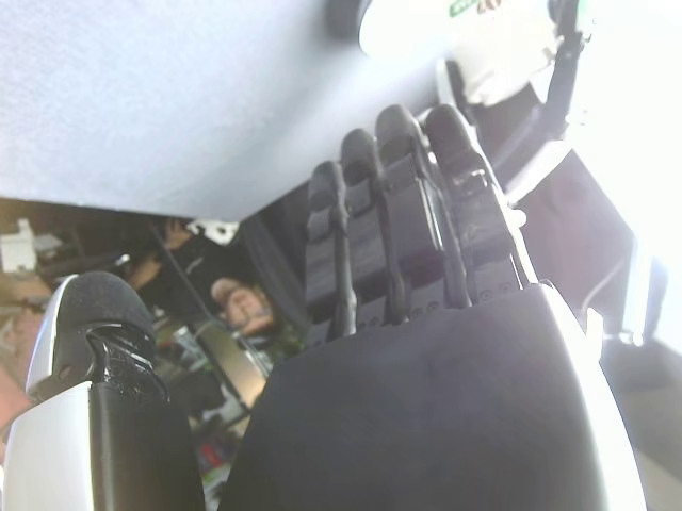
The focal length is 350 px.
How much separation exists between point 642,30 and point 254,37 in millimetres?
482

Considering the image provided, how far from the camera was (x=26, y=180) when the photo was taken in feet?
0.899

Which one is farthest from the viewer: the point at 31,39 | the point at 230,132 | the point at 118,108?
the point at 230,132

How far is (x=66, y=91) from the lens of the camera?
8.68 inches

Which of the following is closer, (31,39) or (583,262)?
(31,39)

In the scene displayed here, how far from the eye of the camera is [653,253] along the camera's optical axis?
0.521 meters

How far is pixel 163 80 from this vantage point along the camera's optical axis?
26.5 cm

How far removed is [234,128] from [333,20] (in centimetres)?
15.6

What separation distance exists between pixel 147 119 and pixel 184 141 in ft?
0.221

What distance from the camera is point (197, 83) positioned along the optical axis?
0.959ft

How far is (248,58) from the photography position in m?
0.301

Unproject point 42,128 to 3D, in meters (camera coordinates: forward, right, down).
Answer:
(0.236, -0.222, -0.099)

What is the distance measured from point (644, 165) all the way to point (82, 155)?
0.673m

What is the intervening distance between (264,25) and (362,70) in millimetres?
204

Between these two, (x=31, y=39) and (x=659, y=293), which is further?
(x=659, y=293)

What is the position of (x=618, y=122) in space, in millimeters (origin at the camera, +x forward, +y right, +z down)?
(504, 368, -217)

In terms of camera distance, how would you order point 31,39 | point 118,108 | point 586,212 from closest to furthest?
point 31,39
point 118,108
point 586,212

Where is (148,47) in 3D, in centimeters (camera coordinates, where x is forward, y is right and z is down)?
(22.9, -14.3, -14.9)

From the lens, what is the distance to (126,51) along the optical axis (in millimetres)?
221

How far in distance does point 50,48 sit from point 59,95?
1.56 inches

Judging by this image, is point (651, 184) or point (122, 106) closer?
point (122, 106)

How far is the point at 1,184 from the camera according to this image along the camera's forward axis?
0.859 ft

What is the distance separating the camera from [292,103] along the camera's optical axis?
0.425m
